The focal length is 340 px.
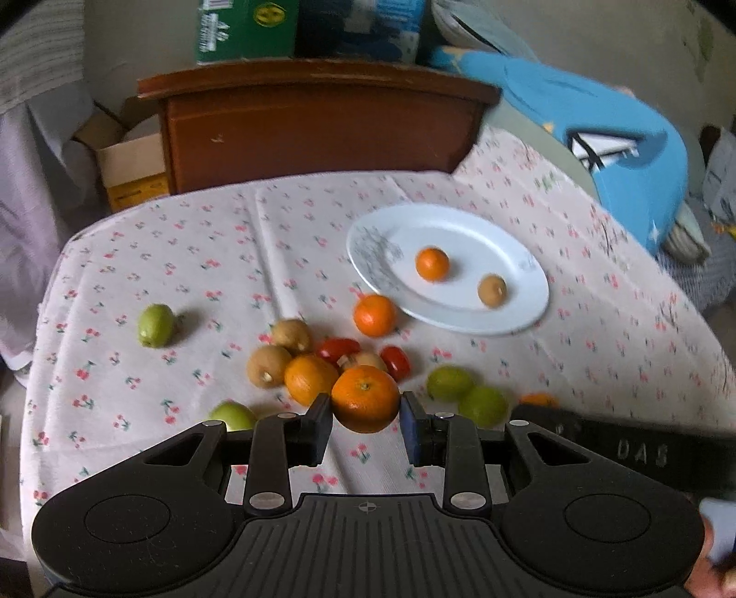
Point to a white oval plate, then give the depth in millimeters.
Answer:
[465,230], 377 millimeters

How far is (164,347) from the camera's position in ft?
0.728

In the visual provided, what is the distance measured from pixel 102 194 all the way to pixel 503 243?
24.44 inches

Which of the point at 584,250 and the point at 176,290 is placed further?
the point at 584,250

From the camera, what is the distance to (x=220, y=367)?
219mm

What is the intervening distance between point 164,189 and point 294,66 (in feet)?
1.042

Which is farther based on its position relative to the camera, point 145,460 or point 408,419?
point 408,419

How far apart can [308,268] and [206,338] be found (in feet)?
0.368

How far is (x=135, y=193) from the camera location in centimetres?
45.2

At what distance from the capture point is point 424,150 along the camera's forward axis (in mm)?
465

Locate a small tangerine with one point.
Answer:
(433,263)

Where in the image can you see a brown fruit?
(492, 290)

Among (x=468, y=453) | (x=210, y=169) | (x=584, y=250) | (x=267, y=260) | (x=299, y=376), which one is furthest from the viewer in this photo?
(x=210, y=169)

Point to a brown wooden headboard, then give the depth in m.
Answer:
(313, 134), 0.392 m

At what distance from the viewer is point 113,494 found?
0.166ft

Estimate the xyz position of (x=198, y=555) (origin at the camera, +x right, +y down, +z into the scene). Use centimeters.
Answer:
(-2.8, 3.9, 4.2)

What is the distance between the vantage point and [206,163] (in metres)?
0.366

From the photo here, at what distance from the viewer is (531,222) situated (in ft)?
1.334

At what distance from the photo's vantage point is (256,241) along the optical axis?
323mm

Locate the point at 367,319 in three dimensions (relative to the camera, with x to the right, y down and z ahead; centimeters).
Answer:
(-0.1, 0.1, 24.5)

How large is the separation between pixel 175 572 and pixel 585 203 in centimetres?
44.4

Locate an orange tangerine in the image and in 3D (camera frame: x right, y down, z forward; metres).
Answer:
(366, 398), at (-0.001, 0.033, 0.138)

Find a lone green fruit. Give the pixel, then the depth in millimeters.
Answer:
[157,324], 211 millimeters
